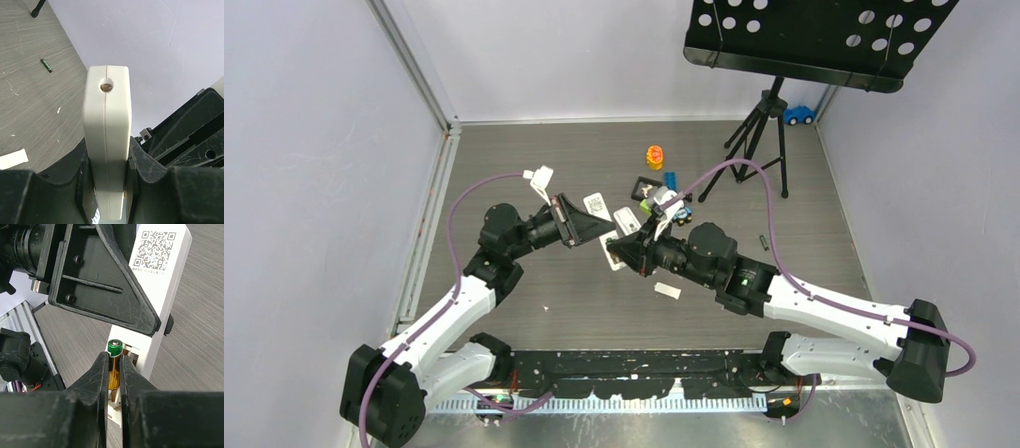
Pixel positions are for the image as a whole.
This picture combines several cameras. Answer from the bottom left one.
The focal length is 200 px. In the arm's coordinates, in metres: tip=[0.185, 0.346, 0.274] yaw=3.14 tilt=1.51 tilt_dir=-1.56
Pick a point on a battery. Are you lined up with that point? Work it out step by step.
Battery: at (114, 350)
Where the gripper would land if it went straight down: (114, 359)
Gap right in the image ≈ 0.005 m
Gap up in the image ≈ -0.002 m
Image right, in the arm's axes = (cos(yaw), sin(yaw)) = (cos(3.14), sin(3.14)) = (-1.000, 0.002)
Image up, in the arm's axes = (-sin(yaw), cos(yaw)) = (-0.002, -1.000)
Move = gap right * image right + gap up * image up = 0.005 * (-1.000, 0.002) + (-0.002) * (-0.002, -1.000) = (-0.005, 0.002) m
New position = tip + move = (0.185, 0.346) + (-0.005, 0.002) = (0.180, 0.348) m
Length of the move = sqrt((-0.005)^2 + 0.002^2) = 0.005 m
Lined up (within 0.02 m)? 0.005 < 0.02, so yes
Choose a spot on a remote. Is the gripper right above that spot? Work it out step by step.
Remote: at (163, 280)
Where the gripper would land if it went straight down: (114, 359)
Gap right in the image ≈ 0.044 m
Gap up in the image ≈ 0.034 m
Image right, in the arm's axes = (cos(yaw), sin(yaw)) = (cos(3.14), sin(3.14)) = (-1.000, 0.002)
Image up, in the arm's axes = (-sin(yaw), cos(yaw)) = (-0.002, -1.000)
Move = gap right * image right + gap up * image up = 0.044 * (-1.000, 0.002) + 0.034 * (-0.002, -1.000) = (-0.044, -0.034) m
New position = tip + move = (0.185, 0.346) + (-0.044, -0.034) = (0.141, 0.312) m
Length of the move = sqrt((-0.044)^2 + (-0.034)^2) = 0.056 m
Lined up (within 0.02 m)? 0.056 >= 0.02, so no
